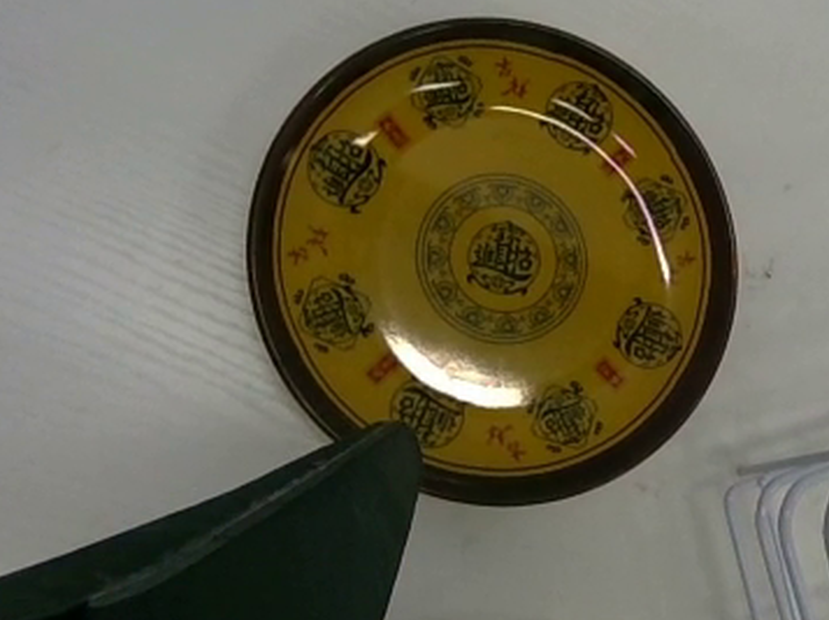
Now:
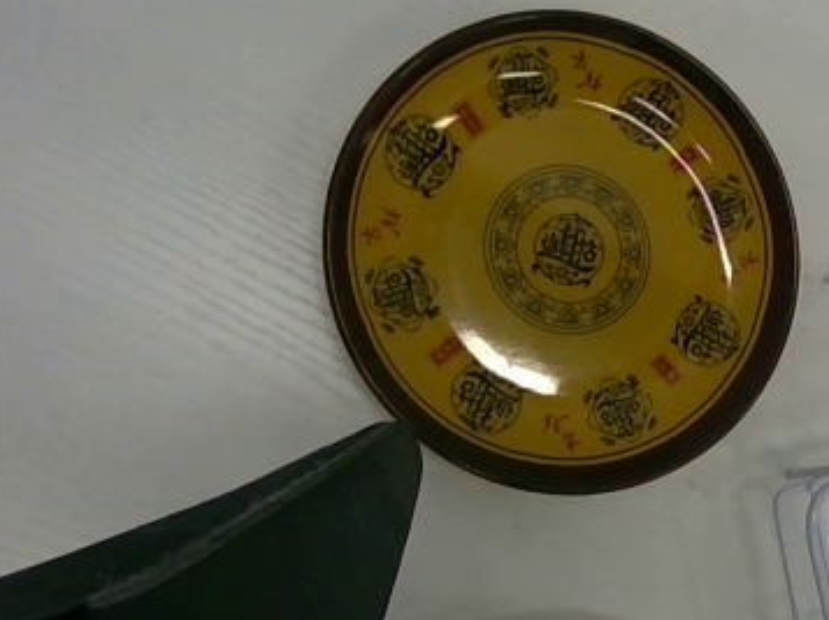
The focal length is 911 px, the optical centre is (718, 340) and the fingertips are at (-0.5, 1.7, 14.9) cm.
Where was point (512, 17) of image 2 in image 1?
[430, 27]
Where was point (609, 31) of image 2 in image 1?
[532, 37]
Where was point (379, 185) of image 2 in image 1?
[303, 203]
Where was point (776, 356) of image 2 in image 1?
[719, 354]
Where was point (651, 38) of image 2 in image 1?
[574, 42]
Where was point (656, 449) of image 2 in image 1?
[603, 454]
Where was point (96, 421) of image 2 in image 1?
[18, 461]
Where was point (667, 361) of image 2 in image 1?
[610, 365]
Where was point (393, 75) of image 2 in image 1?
[311, 92]
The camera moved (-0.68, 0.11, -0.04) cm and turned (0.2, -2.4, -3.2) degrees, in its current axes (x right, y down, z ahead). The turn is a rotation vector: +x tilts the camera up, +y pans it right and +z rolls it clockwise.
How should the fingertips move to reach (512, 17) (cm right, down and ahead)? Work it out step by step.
Match in image 1: (430, 27)
Lens distortion: small
Corrected for the turn = (430, 27) rotated by (-0.2, 2.4, 3.2) degrees = (489, 20)
Parallax in x = 489 − 512 = -23 px
Pixels from centre = 489 − 718 = -229 px
Depth = (focal length × move right − pixels from centre × move ahead) / parallax = (911 × (-0.68) − (-229) × (-0.04)) / (-23) = (-619.48 − 9.16) / (-23) = -628.64 / (-23) = 27.3 cm
Right of the camera = (x − centre x) × depth / focal length = (512 − 718) × 27.3 / 911 = -6.2 cm
Down from the camera = (y − centre y) × depth / focal length = (17 − 340) × 27.3 / 911 = -9.7 cm
From the fingertips = (right, down, depth) − fingertips = (-6.2, -9.7, 27.3) − (-0.5, 1.7, 14.9) = (-5.7, -11.4, 12.4) cm
Is that point where the fingertips would close? no
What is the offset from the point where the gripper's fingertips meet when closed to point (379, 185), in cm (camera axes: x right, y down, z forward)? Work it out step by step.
Match in image 1: (303, 203)
Lens distortion: small
Corrected for the turn = (303, 203) rotated by (-0.2, 2.4, 3.2) degrees = (356, 187)
Parallax in x = 356 − 379 = -23 px
Pixels from centre = 356 − 718 = -362 px
Depth = (focal length × move right − pixels from centre × move ahead) / parallax = (911 × (-0.68) − (-362) × (-0.04)) / (-23) = (-619.48 − 14.48) / (-23) = -633.96 / (-23) = 27.6 cm
Right of the camera = (x − centre x) × depth / focal length = (379 − 718) × 27.6 / 911 = -10.3 cm
Down from the camera = (y − centre y) × depth / focal length = (185 − 340) × 27.6 / 911 = -4.7 cm
From the fingertips = (right, down, depth) − fingertips = (-10.3, -4.7, 27.6) − (-0.5, 1.7, 14.9) = (-9.8, -6.4, 12.7) cm
Is that point where the fingertips would close? no
